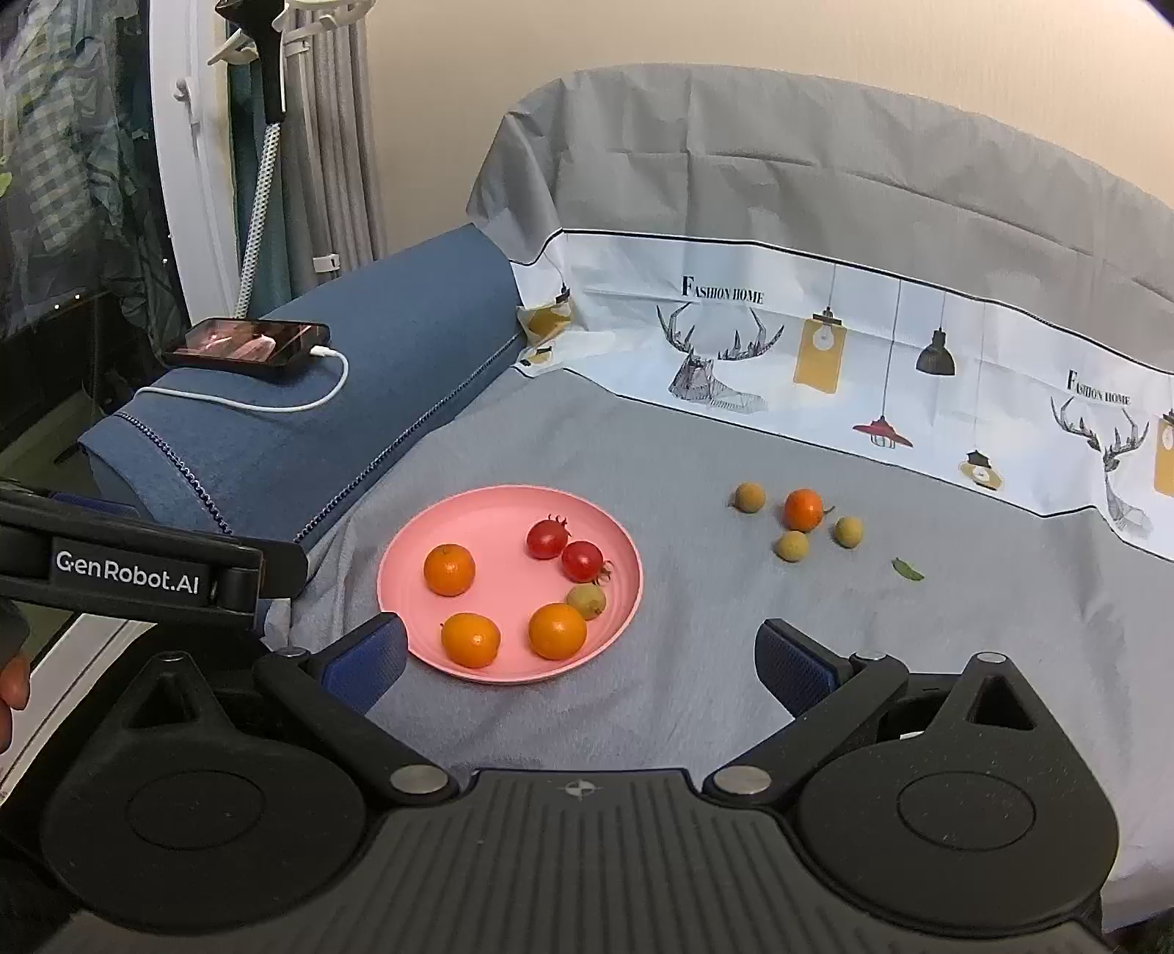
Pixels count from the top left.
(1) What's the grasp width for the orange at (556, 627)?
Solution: 0.039 meters or so.
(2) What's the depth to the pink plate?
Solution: About 0.475 meters from the camera.
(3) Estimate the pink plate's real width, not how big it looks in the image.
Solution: Something like 0.201 meters.
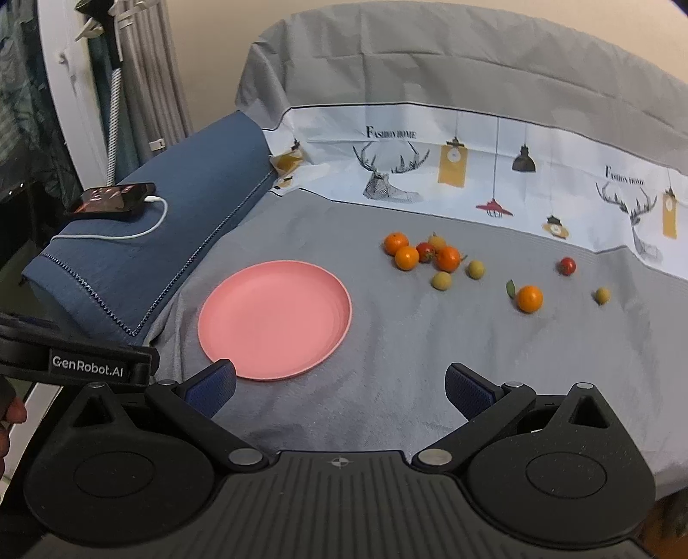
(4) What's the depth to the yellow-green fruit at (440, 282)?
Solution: About 0.451 meters from the camera.
